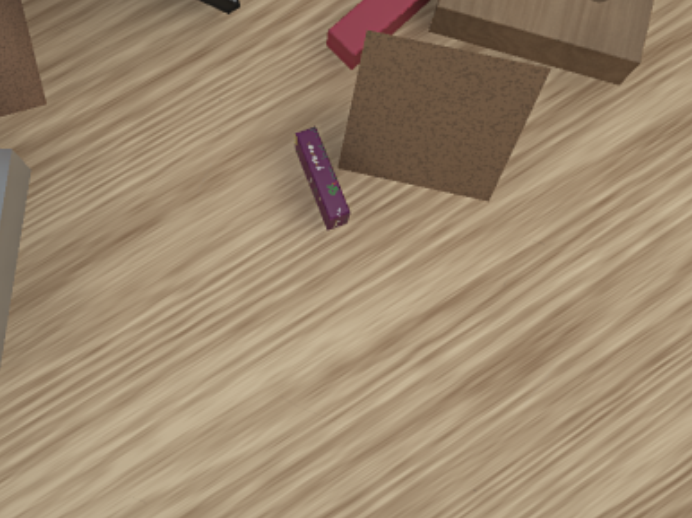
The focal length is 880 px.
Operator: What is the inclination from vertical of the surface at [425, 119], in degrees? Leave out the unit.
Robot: 20
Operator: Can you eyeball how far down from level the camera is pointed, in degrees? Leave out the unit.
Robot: 78
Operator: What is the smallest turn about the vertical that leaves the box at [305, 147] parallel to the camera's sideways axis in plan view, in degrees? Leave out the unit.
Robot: 69
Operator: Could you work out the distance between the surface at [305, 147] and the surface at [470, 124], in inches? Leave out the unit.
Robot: 3.4
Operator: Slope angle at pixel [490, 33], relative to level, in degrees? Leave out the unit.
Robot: 90
